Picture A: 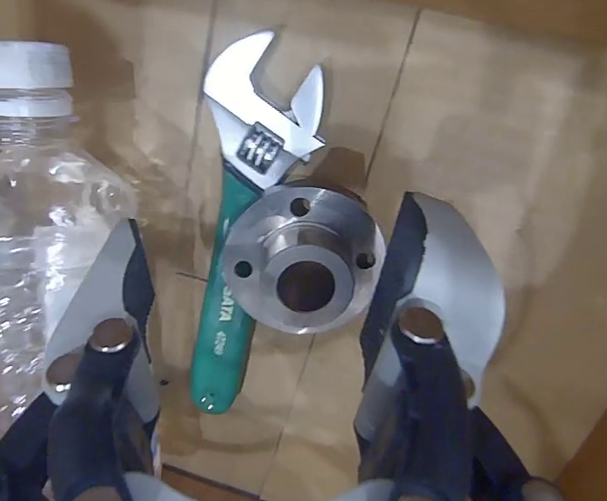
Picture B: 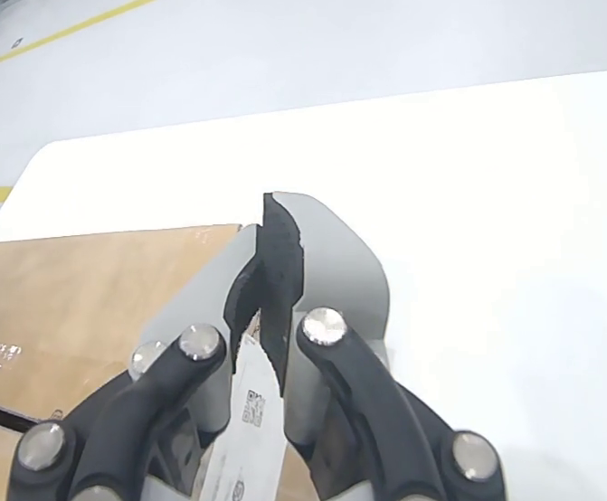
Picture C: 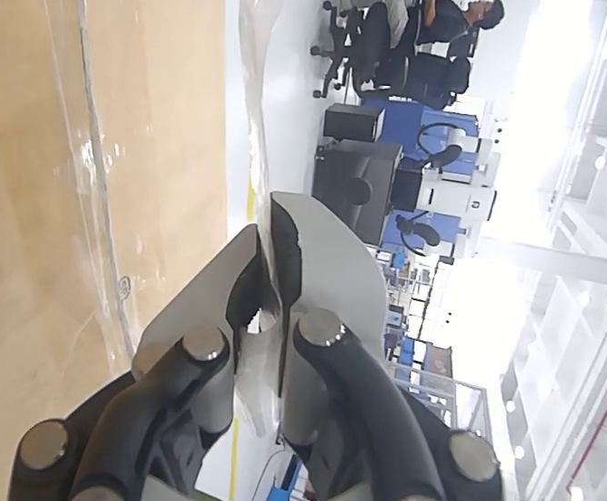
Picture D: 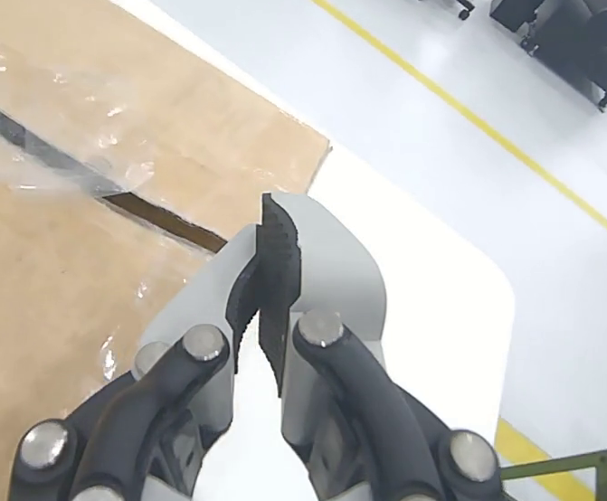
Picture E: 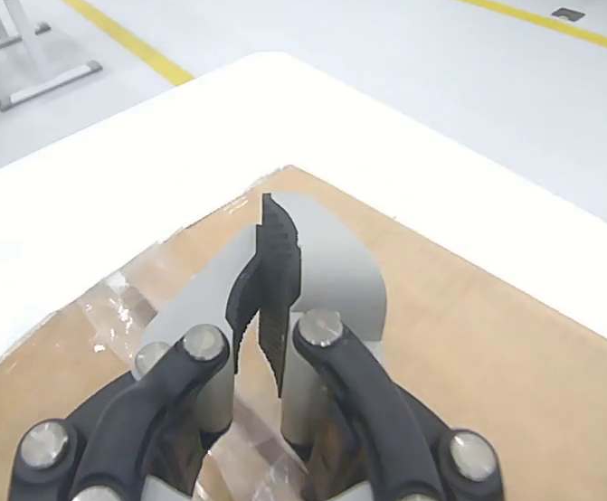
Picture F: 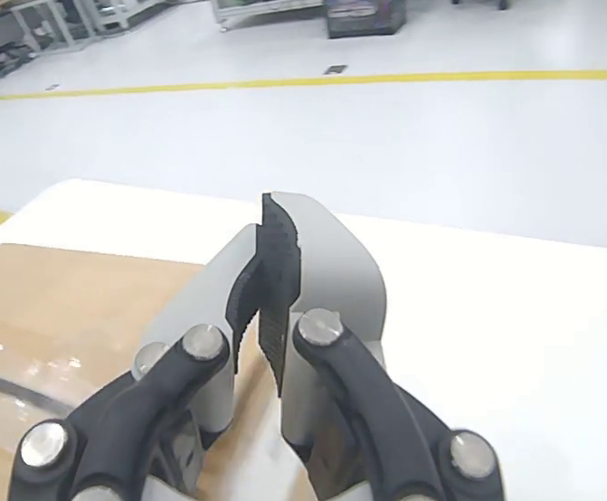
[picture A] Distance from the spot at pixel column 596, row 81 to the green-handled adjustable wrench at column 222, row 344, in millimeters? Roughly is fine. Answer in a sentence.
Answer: I get 150mm.
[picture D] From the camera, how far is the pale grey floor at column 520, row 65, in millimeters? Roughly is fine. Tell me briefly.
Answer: Roughly 3132mm.
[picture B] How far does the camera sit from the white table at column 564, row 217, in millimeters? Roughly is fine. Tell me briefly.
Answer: About 321mm.
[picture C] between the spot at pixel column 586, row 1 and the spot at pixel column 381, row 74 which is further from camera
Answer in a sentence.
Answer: The farther one is the spot at pixel column 586, row 1.
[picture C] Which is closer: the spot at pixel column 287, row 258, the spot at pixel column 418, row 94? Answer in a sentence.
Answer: The nearer one is the spot at pixel column 287, row 258.
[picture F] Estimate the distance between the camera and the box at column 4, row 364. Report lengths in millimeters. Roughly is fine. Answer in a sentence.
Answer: It's 266mm away.
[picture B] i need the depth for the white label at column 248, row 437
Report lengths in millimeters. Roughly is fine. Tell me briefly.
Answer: Roughly 228mm.
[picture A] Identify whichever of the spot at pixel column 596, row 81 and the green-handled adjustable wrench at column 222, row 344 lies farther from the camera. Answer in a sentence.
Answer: I'd go with the green-handled adjustable wrench at column 222, row 344.
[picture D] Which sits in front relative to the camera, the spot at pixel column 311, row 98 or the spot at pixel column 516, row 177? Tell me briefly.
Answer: the spot at pixel column 311, row 98
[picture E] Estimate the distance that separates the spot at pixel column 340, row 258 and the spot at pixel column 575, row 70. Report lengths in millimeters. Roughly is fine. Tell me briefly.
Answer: Just about 2154mm.
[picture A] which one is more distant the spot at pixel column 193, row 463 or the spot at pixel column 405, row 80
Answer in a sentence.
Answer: The spot at pixel column 193, row 463 is deeper.
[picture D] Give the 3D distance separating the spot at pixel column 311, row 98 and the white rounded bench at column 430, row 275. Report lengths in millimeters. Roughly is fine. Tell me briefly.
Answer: roughly 1406mm
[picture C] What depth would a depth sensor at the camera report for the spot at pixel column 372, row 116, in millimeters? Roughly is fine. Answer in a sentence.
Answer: Its depth is about 4007mm.
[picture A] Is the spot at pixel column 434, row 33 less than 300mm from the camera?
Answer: yes
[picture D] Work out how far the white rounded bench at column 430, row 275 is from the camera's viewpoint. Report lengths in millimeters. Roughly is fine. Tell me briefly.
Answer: Approximately 489mm.
